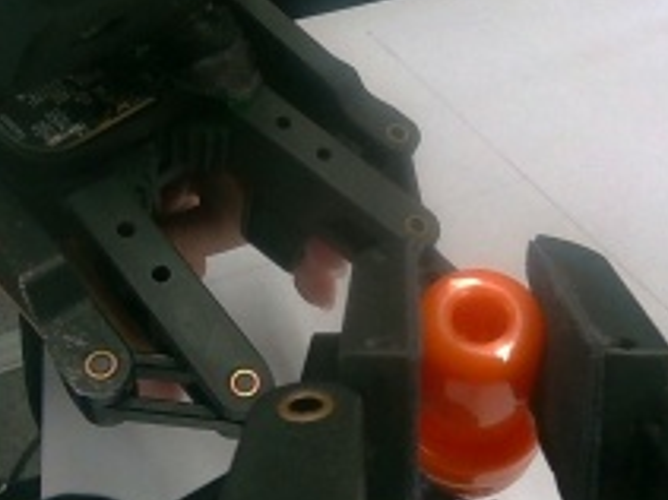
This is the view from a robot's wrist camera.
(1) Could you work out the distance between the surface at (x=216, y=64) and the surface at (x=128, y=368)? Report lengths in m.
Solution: About 0.060 metres
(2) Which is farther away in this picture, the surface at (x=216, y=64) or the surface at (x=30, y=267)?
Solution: The surface at (x=216, y=64)
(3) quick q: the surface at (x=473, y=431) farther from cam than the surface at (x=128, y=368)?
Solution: No
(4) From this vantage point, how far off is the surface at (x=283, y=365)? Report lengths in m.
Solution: About 0.231 metres
